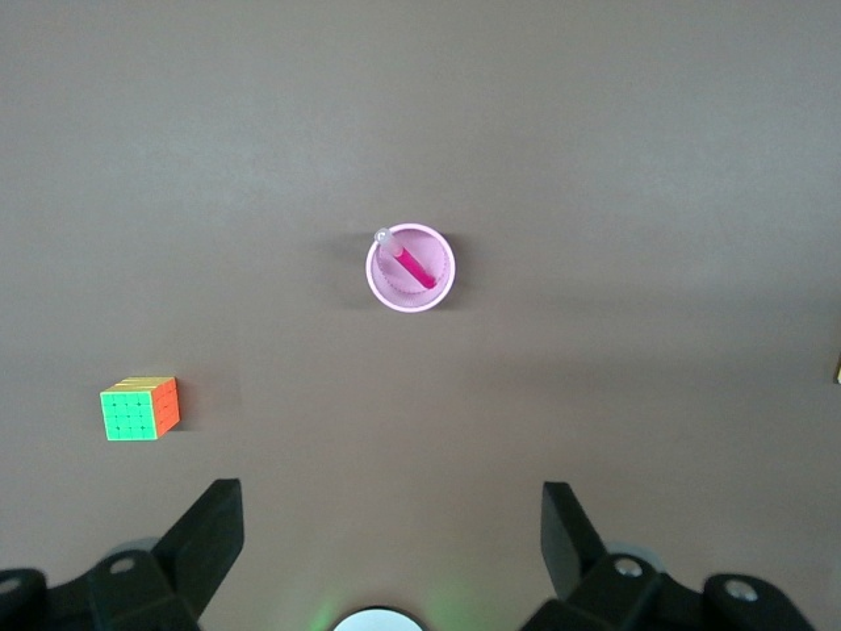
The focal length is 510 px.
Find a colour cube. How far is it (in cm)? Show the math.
Pixel: (138, 406)
Edge pixels: (140, 377), (140, 439)
Size in pixels = 439 - 377 = 62 px
Actual size ≈ 7.5 cm
Depth = focal length × actual size / size in pixels = 510 × 7.5 / 62 = 61.7 cm
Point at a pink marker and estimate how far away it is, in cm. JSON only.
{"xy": [384, 237], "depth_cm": 49.8}
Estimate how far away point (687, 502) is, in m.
0.669
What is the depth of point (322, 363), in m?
0.633
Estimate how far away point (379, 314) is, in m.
0.621
